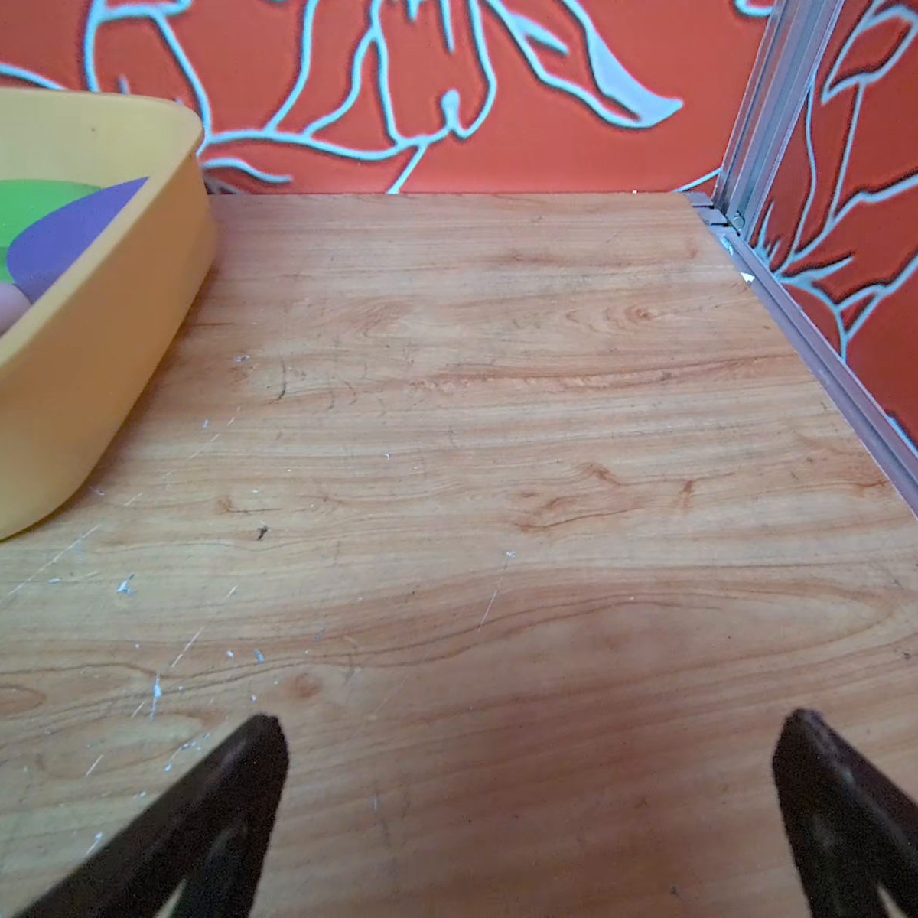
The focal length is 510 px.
The horizontal offset in the image from the tool tip to the box at (13, 445) is 17.7 cm left.
Relative to where the gripper currently aims, the purple blade at (66, 231) lies 22.6 cm left and 6.4 cm up.
The box at (13, 445) sits 17.4 cm from the camera.
